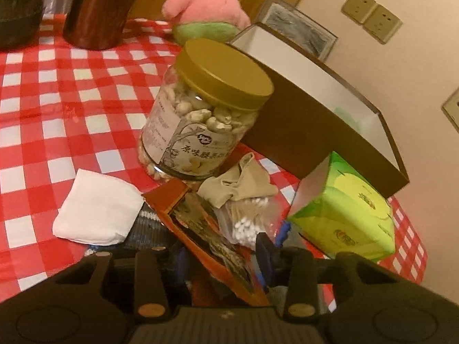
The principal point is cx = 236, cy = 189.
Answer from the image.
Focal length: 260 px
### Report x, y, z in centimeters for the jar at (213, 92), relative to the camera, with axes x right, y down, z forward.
(-1.0, -6.6, 19.4)

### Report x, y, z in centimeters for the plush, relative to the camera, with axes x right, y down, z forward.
(-4.3, -31.6, 41.0)

